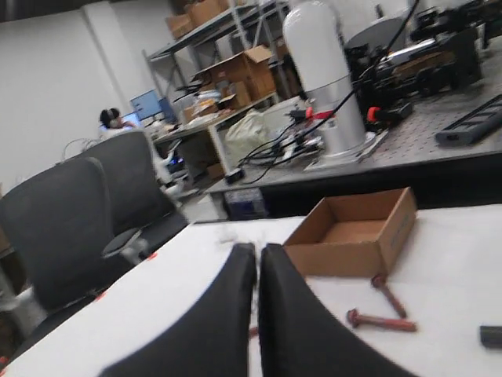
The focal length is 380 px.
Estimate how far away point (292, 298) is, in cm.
8.2
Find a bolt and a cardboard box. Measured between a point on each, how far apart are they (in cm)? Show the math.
Bolt: pixel (354, 318), depth: about 43.5 cm
Cardboard box: pixel (353, 235), depth: about 62.0 cm
Gap across the image: about 7.8 cm
Depth gap = 62.0 - 43.5 = 18.5 cm
Total distance = sqrt(gap across the image^2 + depth gap^2) = sqrt(7.8^2 + 18.5^2) = 20.1 cm
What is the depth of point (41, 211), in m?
1.476
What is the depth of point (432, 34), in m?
1.054
